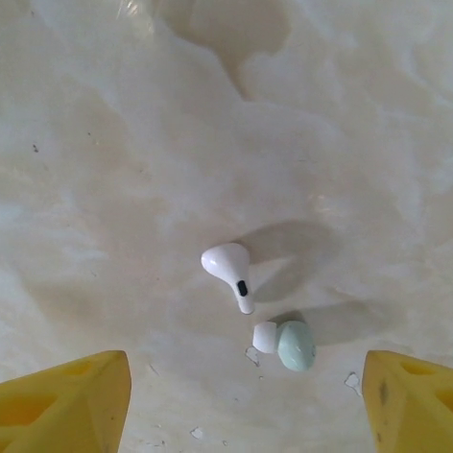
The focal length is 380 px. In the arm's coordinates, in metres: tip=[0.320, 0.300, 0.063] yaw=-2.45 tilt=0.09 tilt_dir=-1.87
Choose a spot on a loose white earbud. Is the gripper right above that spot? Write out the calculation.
Loose white earbud: pixel (228, 267)
Spot straight below the gripper: (236, 274)
Error right in the image ≈ -0.002 m
Error up in the image ≈ 0.003 m
Image right, in the arm's axes = (cos(yaw), sin(yaw)) = (cos(-2.45), sin(-2.45)) = (-0.770, -0.638)
Image up, in the arm's axes = (-sin(yaw), cos(yaw)) = (0.638, -0.770)
Move = error right × image right + error up × image up = -0.002 × (-0.770, -0.638) + 0.003 × (0.638, -0.770) = (0.003, -0.001) m
Target = tip + move = (0.320, 0.300) + (0.003, -0.001) = (0.323, 0.299) m
Distance to move = √(0.003² + (-0.001)²) = 0.003 m
Lined up (within 0.02 m)? 0.003 < 0.02, so yes
